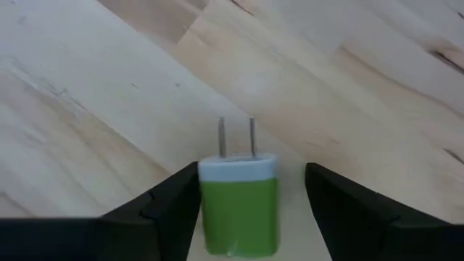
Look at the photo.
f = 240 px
How far is the green plug adapter displaced sideways from the gripper fingers, in metres? For the green plug adapter: 0.008 m to the left.
Work out how far the green plug adapter is from the camera's viewpoint. In metres, please. The green plug adapter sits about 0.087 m away.
